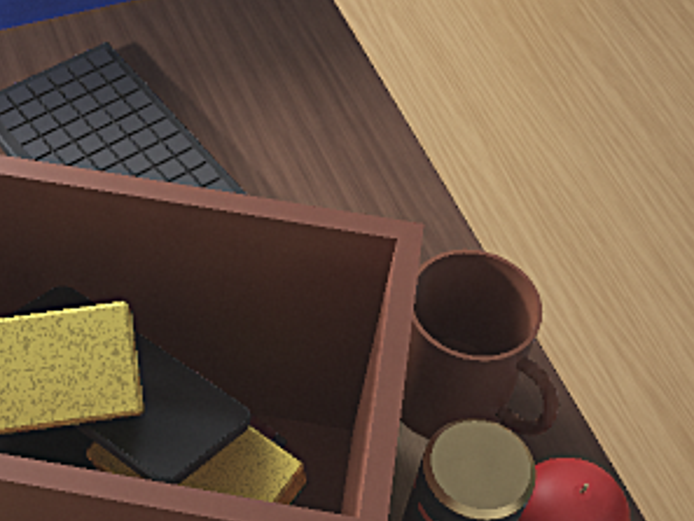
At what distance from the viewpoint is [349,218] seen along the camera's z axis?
28.71 inches

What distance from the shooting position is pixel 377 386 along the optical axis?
0.665m

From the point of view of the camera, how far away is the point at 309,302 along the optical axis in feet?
2.568

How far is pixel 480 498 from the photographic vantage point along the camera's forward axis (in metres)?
0.742

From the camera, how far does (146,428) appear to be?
2.292 ft

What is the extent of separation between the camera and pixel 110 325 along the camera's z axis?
687 millimetres

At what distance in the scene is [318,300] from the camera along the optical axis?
0.779 metres

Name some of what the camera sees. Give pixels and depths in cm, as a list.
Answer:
- mug (480,323): 92.5 cm

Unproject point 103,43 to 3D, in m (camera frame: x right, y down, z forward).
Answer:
(-0.205, -0.182, 1.081)

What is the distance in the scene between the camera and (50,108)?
1027mm
